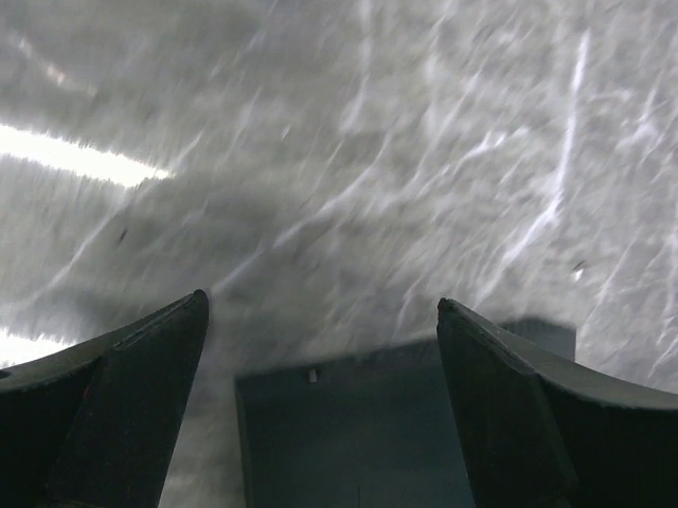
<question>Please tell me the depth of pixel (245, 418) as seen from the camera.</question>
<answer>6.5 inches</answer>
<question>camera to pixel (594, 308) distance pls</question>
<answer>9.5 inches</answer>
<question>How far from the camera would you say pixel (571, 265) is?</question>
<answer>9.0 inches</answer>
